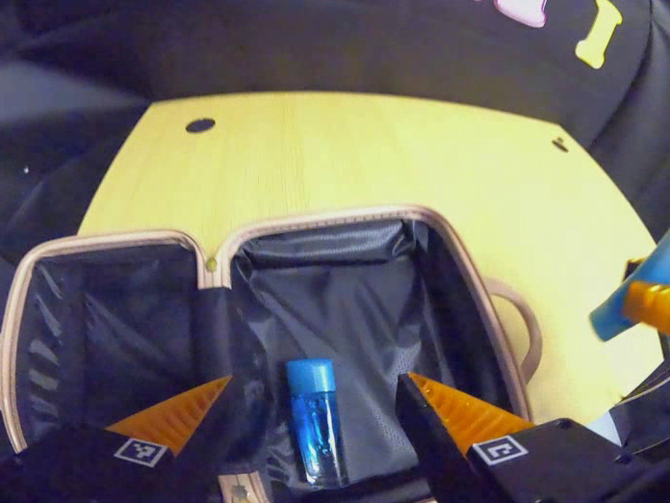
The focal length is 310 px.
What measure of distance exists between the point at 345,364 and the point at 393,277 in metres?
0.114

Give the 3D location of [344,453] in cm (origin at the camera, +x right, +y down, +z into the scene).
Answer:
(0.9, 19.9, 21.7)

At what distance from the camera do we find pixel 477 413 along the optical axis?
0.093 metres

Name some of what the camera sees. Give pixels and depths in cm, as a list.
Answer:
- bottle (315,421): 21.7 cm
- desk (329,151): 48.0 cm
- open suitcase (368,228): 30.8 cm

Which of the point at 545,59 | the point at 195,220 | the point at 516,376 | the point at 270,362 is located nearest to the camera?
the point at 516,376

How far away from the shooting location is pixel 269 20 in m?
0.369

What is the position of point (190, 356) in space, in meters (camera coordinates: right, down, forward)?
(-0.116, 0.097, 0.220)

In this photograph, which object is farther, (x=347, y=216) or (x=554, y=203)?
(x=554, y=203)

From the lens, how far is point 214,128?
0.497 metres

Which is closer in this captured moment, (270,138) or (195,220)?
(195,220)

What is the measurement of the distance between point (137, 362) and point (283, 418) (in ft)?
0.466

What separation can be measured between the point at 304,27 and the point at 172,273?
48.5cm

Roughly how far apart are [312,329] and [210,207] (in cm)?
22.8

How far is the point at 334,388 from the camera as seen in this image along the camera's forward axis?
0.234 metres

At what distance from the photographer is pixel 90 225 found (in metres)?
0.342

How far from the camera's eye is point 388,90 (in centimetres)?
57.4

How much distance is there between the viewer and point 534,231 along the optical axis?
42.4cm

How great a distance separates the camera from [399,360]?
10.81 inches
